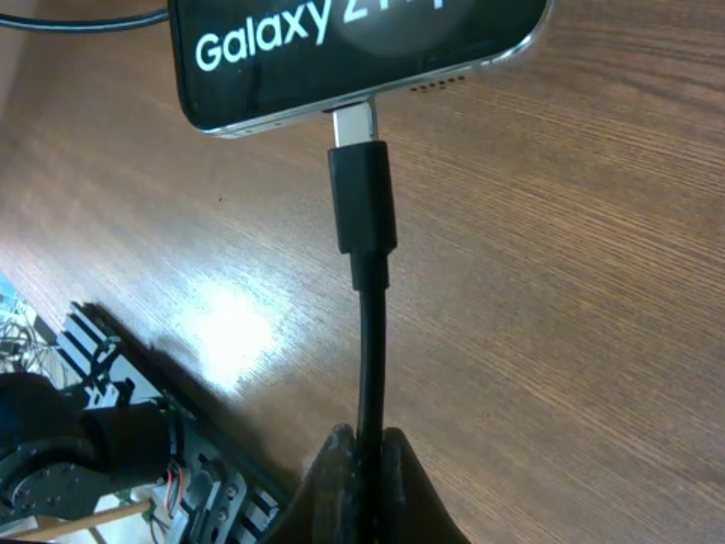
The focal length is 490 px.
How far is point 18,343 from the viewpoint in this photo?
7.969 feet

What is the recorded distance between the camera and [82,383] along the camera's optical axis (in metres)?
0.47

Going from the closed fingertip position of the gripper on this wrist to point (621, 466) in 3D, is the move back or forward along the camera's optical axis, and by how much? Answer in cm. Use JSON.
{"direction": "forward", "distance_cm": 15.4}

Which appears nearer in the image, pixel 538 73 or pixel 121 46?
pixel 538 73

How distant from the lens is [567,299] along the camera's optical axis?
272 mm

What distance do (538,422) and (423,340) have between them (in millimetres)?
84

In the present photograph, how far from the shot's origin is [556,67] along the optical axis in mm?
289

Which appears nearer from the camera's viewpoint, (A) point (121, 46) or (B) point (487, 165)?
(B) point (487, 165)

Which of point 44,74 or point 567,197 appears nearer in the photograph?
point 567,197

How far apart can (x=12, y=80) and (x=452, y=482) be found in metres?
0.79

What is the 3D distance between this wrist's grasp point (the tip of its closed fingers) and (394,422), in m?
0.23

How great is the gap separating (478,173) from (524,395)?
0.14 meters

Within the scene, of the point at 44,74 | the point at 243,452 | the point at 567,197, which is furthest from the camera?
the point at 44,74

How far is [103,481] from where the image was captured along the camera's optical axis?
0.33m

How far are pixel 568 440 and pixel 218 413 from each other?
27.4 cm

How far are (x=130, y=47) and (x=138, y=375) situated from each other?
0.36m

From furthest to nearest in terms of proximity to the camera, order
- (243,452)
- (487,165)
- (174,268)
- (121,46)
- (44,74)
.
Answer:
(44,74), (121,46), (174,268), (243,452), (487,165)

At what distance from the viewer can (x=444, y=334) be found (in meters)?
0.31

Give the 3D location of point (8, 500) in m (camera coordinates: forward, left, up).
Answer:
(0.278, 0.199, -0.129)

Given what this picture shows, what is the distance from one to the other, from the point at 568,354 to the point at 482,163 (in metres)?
0.13

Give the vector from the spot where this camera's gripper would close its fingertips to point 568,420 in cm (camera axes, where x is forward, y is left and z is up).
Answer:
(17.0, -11.1, -4.7)

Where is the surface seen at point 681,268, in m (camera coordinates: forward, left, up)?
(0.244, -0.163, 0.002)

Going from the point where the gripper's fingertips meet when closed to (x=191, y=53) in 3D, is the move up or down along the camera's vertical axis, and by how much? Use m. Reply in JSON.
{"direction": "up", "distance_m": 0.074}

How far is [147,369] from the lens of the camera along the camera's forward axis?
0.44 m

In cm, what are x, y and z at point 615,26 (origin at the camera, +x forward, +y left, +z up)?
(27.4, -14.5, 14.0)

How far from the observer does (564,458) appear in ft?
0.87

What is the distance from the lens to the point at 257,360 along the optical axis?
0.39m
